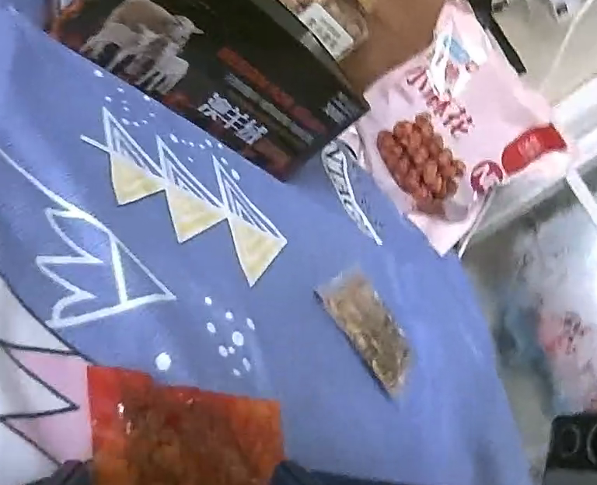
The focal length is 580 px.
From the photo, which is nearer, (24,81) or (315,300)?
(24,81)

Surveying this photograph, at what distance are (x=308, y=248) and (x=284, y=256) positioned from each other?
0.037 metres

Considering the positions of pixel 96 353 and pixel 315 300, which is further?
pixel 315 300

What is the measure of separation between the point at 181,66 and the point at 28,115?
11.8cm

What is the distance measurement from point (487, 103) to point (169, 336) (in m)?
0.533

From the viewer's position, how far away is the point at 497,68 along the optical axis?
62.0 cm

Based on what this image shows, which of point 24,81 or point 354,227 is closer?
point 24,81

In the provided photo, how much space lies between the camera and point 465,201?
67.6 centimetres

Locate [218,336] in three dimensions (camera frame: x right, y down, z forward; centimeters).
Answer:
(-3.3, 3.9, 23.8)

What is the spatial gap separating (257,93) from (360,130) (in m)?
0.352

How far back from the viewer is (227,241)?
29.6cm

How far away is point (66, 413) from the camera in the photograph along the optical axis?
0.151 meters

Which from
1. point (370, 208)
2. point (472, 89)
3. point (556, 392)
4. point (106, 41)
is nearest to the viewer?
point (106, 41)

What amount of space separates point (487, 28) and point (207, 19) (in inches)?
20.18

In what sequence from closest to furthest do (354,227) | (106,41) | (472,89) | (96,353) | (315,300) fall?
1. (96,353)
2. (106,41)
3. (315,300)
4. (354,227)
5. (472,89)

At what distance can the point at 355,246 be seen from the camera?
45.2cm

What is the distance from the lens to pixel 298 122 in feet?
1.235

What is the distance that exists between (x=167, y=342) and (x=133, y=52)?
174mm

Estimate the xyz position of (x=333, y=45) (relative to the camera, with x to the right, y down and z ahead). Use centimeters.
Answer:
(3.9, -18.8, 53.2)

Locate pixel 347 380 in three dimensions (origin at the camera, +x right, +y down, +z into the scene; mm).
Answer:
(28, 76, 318)

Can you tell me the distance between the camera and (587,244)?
31.53 inches

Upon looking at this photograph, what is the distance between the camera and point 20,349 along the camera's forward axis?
150 millimetres

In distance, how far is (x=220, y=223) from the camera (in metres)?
0.301
